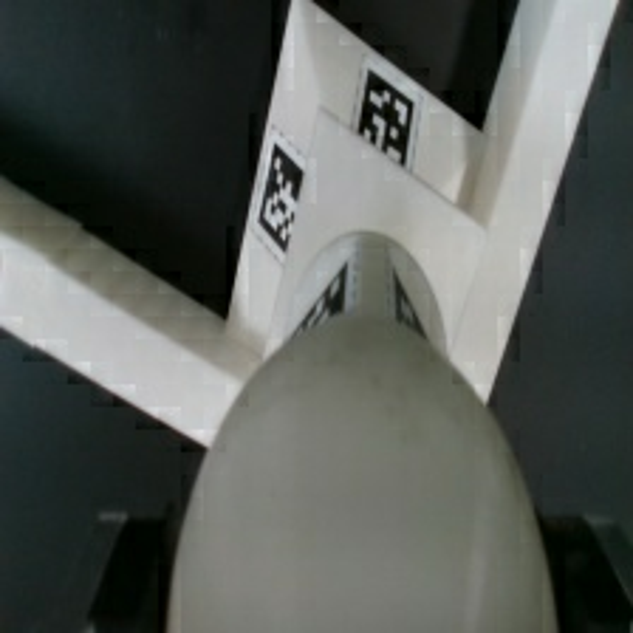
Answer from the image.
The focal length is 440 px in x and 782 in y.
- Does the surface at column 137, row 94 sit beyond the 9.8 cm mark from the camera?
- yep
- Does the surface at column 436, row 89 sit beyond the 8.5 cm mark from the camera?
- yep
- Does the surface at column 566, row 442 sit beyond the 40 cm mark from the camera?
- nope
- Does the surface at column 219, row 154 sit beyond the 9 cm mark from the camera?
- yep
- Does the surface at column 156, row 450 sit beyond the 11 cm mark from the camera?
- yep
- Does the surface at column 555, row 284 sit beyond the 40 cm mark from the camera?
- nope
